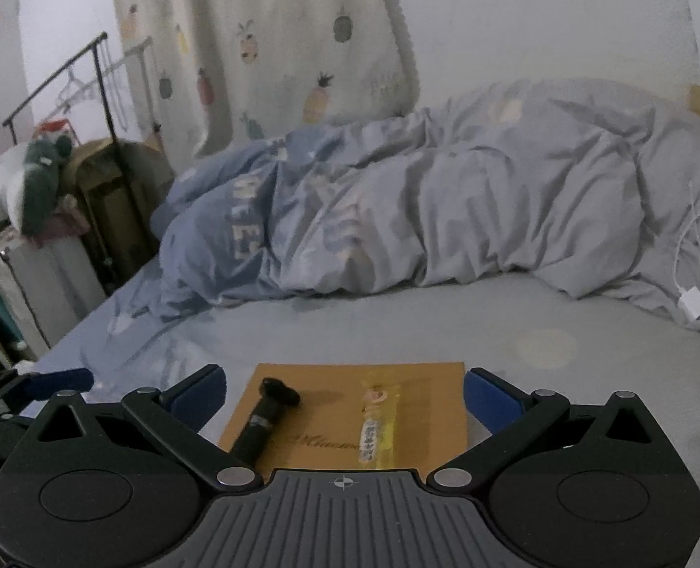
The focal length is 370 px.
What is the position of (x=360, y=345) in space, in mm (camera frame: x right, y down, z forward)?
(16, 98, 583)

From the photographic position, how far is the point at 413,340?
0.567 metres

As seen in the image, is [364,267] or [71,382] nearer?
[71,382]

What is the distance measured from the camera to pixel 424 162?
75.5 cm

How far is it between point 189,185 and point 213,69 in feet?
1.448

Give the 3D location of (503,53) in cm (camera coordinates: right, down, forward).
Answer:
(44.1, -65.9, 84.4)

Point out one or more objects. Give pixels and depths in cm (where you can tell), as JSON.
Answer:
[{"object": "yellow transparent ruler", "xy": [373, 422]}, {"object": "clothes rack", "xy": [118, 158], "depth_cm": 121.3}]

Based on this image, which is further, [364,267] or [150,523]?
[364,267]

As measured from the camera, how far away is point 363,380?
0.448 metres

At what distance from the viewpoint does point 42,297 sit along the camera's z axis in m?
0.912

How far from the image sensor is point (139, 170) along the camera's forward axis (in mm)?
1308

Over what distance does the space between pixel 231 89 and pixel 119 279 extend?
0.865 m

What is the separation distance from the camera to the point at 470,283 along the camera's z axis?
670 millimetres

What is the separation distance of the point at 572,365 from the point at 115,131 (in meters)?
1.629

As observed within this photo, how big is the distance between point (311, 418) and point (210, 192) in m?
0.626

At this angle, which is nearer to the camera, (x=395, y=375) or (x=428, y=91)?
(x=395, y=375)

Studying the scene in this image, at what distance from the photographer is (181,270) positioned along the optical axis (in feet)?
2.440

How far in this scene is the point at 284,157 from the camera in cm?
103.7
